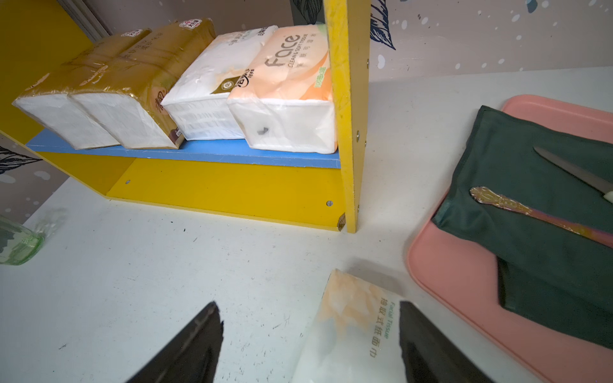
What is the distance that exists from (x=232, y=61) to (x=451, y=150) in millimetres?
341

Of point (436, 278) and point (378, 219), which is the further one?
point (378, 219)

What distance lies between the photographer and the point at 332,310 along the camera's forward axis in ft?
0.667

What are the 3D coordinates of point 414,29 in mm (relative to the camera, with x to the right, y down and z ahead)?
(233, -322, 463)

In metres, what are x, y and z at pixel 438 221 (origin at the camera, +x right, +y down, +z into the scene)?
(0.165, 0.037, 0.270)

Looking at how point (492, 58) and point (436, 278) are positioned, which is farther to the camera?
point (492, 58)

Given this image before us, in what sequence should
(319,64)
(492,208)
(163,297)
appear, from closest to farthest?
(319,64) < (492,208) < (163,297)

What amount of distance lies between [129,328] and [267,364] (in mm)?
202

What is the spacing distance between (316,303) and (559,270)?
26.3 cm

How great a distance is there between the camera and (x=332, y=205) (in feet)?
1.064

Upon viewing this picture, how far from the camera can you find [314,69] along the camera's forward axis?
0.169m

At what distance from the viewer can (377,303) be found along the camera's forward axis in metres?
0.202

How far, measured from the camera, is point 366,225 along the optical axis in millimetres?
306

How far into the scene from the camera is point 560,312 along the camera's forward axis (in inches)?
8.28

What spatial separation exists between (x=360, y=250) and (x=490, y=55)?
0.496 m

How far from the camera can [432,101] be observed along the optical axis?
42.0 centimetres

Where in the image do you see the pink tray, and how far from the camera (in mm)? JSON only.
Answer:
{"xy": [447, 265], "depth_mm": 255}

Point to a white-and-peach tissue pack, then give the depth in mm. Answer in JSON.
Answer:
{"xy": [351, 331], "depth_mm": 191}

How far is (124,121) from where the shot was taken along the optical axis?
0.222 meters
